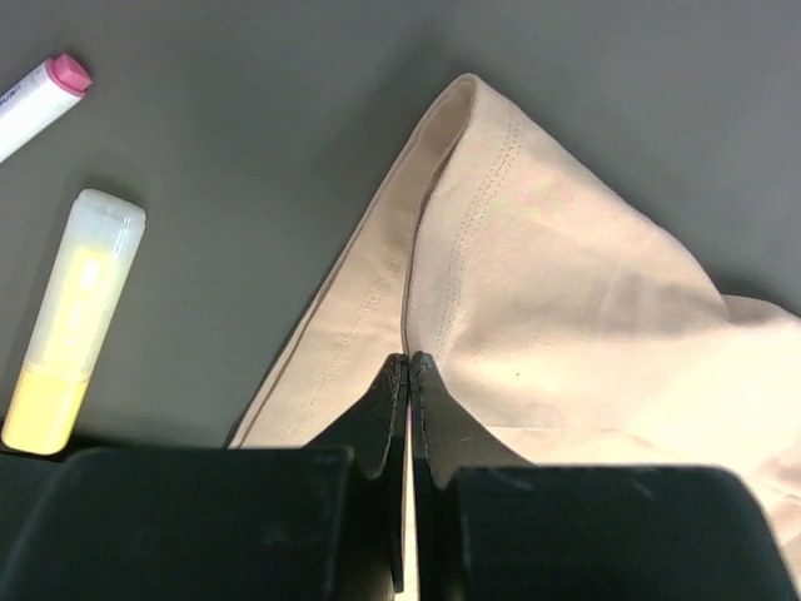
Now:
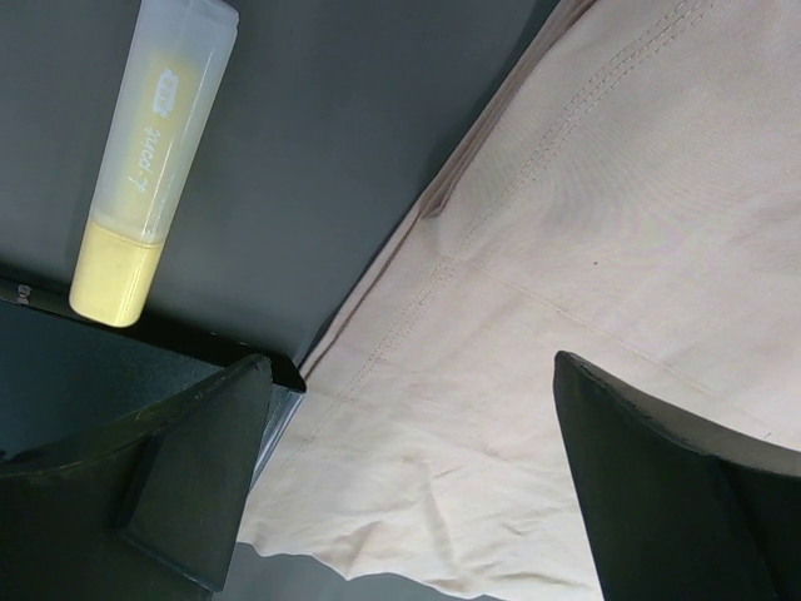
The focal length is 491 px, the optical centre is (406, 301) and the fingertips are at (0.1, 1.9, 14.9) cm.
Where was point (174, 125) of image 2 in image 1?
[96, 295]
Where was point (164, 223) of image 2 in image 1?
[89, 365]
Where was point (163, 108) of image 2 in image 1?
[87, 284]
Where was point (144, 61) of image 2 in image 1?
[71, 255]
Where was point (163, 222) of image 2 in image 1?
[88, 364]
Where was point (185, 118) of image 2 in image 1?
[105, 290]
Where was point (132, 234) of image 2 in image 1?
[60, 377]
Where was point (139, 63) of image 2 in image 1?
[67, 256]
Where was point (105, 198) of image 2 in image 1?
[37, 352]
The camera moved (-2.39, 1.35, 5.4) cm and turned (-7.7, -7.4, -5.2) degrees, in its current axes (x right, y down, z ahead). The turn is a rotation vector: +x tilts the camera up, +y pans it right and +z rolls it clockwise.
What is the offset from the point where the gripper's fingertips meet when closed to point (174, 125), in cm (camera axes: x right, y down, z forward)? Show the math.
Same point in image 1: (96, 295)
Lens distortion: small
Without the rotation = (96, 295) rotated by (7.7, 7.4, 5.2) degrees = (179, 207)
Disparity in y = 207 − 125 = 82 px
Pixels from centre = 207 − 301 = -94 px
Depth = (focal length × move down − pixels from centre × move ahead) / disparity = (491 × 1.35 − (-94) × 5.4) / 82 = (662.85 − (-507.6)) / 82 = 1170.45 / 82 = 14.3 cm
Right of the camera ≈ -6.9 cm
Down from the camera ≈ -5.2 cm
Offset = (right, down, depth) − fingertips = (-6.9, -5.2, 14.3) − (0.1, 1.9, 14.9) = (-7.0, -7.1, -0.6) cm
Is that point where the fingertips would close? no
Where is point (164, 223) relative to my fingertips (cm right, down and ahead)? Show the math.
Same point in image 1: (89, 365)
Lens distortion: small
Without the rotation = (89, 365) rotated by (7.7, 7.4, 5.2) degrees = (172, 272)
Disparity in y = 272 − 223 = 49 px
Pixels from centre = 272 − 301 = -29 px
Depth = (focal length × move down − pixels from centre × move ahead) / disparity = (491 × 1.35 − (-29) × 5.4) / 49 = (662.85 − (-156.6)) / 49 = 819.45 / 49 = 16.7 cm
Right of the camera = (x − centre x) × depth / focal length = (164 − 406) × 16.7 / 491 = -8.2 cm
Down from the camera = (y − centre y) × depth / focal length = (223 − 301) × 16.7 / 491 = -2.7 cm
Offset = (right, down, depth) − fingertips = (-8.2, -2.7, 16.7) − (0.1, 1.9, 14.9) = (-8.3, -4.6, 1.8) cm
Is that point where the fingertips would close? no
